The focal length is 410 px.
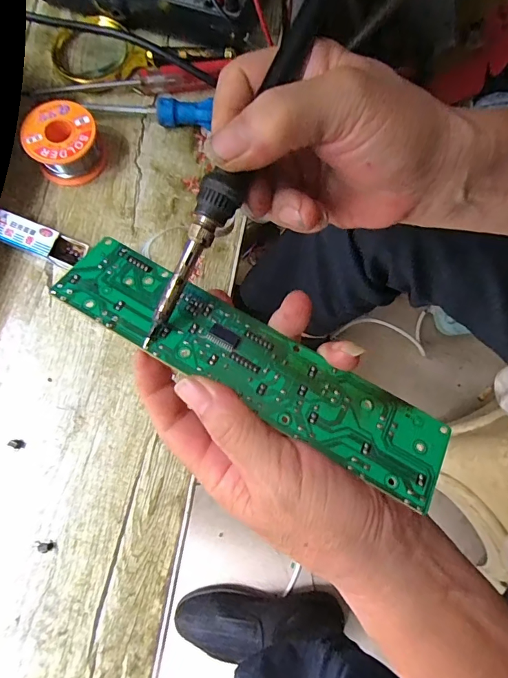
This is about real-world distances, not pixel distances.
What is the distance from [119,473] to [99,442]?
25mm

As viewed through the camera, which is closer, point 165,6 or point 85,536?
point 85,536

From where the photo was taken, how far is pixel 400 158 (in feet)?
0.624

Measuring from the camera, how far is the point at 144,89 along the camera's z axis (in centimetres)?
34.6

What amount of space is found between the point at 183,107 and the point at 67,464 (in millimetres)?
279

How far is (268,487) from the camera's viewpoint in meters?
0.173

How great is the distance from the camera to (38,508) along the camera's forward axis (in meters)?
0.270

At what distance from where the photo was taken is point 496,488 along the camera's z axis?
1.847ft

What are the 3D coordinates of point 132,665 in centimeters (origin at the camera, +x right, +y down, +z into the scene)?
(-7.3, 19.6, 24.8)

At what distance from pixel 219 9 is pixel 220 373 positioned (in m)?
0.298

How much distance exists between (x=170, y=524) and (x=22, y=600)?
0.101m

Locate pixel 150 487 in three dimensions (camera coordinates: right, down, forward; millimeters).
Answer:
(-69, 98, 274)

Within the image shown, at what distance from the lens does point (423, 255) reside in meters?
0.298

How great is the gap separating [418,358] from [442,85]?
50.8cm

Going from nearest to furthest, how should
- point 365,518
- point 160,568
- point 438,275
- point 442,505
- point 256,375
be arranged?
1. point 365,518
2. point 256,375
3. point 160,568
4. point 438,275
5. point 442,505

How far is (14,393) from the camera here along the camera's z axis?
0.943ft

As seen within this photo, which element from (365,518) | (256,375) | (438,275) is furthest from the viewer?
(438,275)

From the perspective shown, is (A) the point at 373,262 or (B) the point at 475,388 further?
(B) the point at 475,388

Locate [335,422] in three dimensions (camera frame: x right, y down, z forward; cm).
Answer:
(3.9, 4.0, 19.7)

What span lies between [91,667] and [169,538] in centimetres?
8.4

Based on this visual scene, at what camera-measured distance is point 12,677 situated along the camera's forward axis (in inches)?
9.69

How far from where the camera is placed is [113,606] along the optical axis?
25.7 cm

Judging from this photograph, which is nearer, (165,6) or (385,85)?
(385,85)
